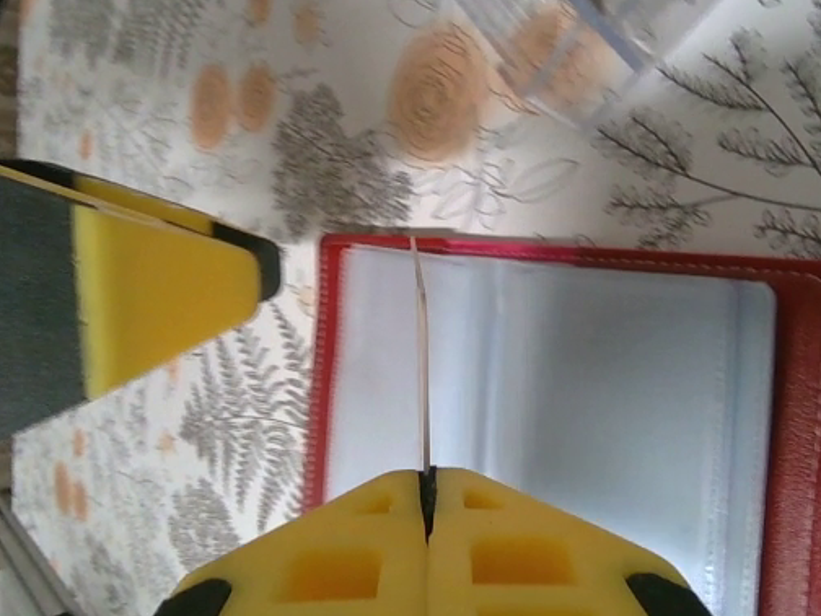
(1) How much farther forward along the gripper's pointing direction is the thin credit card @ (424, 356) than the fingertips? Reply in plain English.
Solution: Approximately 84mm.
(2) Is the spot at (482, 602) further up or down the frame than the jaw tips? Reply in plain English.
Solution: The spot at (482, 602) is further down in the frame.
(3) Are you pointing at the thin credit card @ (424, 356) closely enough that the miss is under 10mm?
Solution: No
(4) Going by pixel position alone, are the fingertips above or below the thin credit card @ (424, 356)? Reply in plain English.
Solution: The fingertips appear below the thin credit card @ (424, 356) in the picture.
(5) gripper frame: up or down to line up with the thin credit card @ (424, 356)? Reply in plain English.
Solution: It's down.
